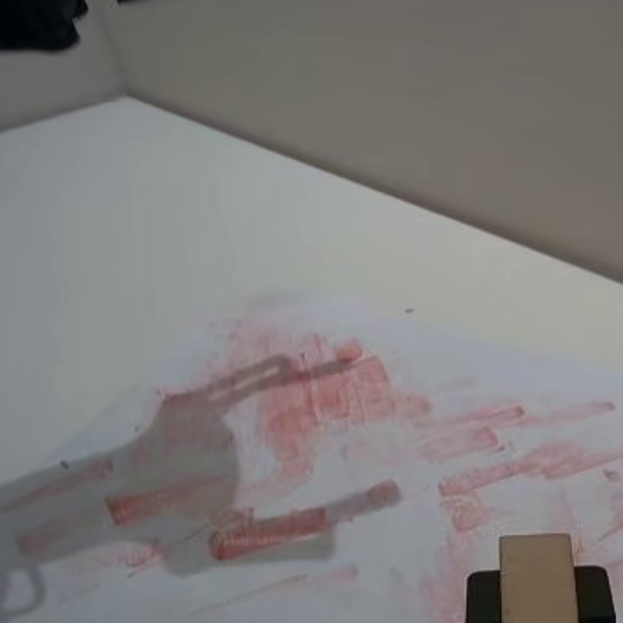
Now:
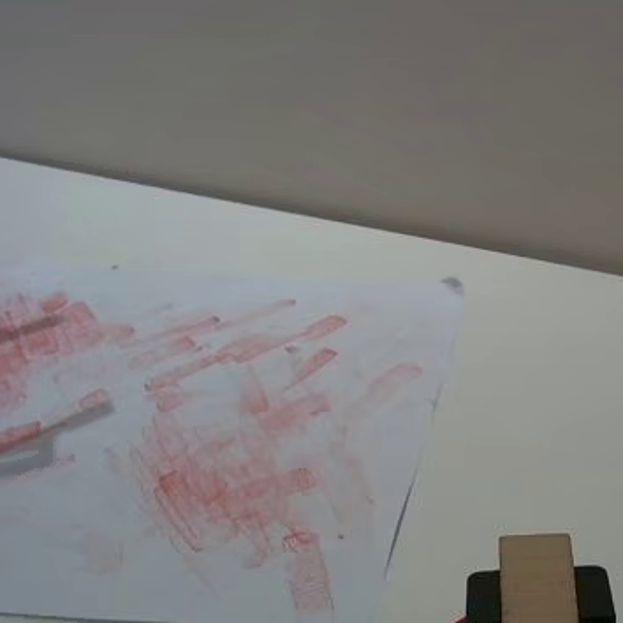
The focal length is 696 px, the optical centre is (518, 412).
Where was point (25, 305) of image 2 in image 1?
[320, 349]
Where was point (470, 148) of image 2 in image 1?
out of view
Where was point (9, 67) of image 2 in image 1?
[344, 82]
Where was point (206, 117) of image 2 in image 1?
[536, 159]
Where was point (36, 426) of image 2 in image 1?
[320, 515]
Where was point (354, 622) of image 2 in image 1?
out of view
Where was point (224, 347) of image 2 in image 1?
[531, 453]
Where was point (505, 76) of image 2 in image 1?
out of view
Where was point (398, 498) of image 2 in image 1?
out of view
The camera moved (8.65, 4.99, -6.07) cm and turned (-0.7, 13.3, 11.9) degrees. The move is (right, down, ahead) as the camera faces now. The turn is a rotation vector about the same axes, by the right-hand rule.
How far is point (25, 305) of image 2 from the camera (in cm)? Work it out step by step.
Match in image 1: (320, 349)
Lens distortion: too large to triangulate
Depth ≈ 36.4 cm
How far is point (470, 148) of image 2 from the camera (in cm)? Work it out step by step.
Match in image 1: out of view, so can't triangulate
Depth ≈ 37.6 cm
